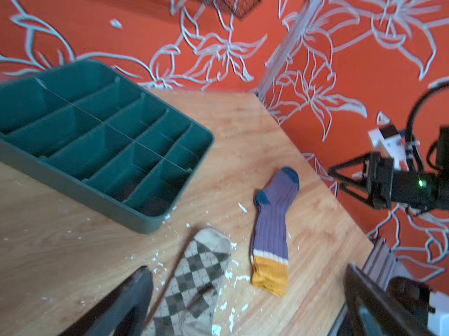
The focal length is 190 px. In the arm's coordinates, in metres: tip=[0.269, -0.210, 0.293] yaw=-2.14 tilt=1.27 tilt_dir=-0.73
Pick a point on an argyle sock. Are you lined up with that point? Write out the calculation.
Argyle sock: pixel (195, 282)
Where the gripper would land, going straight down: (157, 333)
Error right in the image ≈ 0.044 m
Error up in the image ≈ 0.064 m
Image right, in the arm's axes = (cos(yaw), sin(yaw)) = (cos(-2.14), sin(-2.14)) = (-0.539, -0.842)
Image up, in the arm's axes = (-sin(yaw), cos(yaw)) = (0.842, -0.539)
Move = error right × image right + error up × image up = 0.044 × (-0.539, -0.842) + 0.064 × (0.842, -0.539) = (0.030, -0.072) m
Goal = tip + move = (0.269, -0.210) + (0.030, -0.072) = (0.299, -0.282) m
Length of the move = √(0.030² + (-0.072)²) = 0.078 m
Lined up (within 0.02 m)? 0.078 ≥ 0.02, so no
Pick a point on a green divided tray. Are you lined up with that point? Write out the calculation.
Green divided tray: pixel (85, 190)
Where the gripper would land, going straight down: (157, 333)
Error right in the image ≈ -0.147 m
Error up in the image ≈ 0.137 m
Image right, in the arm's axes = (cos(yaw), sin(yaw)) = (cos(-2.14), sin(-2.14)) = (-0.539, -0.842)
Image up, in the arm's axes = (-sin(yaw), cos(yaw)) = (0.842, -0.539)
Move = error right × image right + error up × image up = -0.147 × (-0.539, -0.842) + 0.137 × (0.842, -0.539) = (0.195, 0.050) m
Goal = tip + move = (0.269, -0.210) + (0.195, 0.050) = (0.464, -0.160) m
Length of the move = √(0.195² + 0.050²) = 0.201 m
Lined up (within 0.02 m)? 0.201 ≥ 0.02, so no
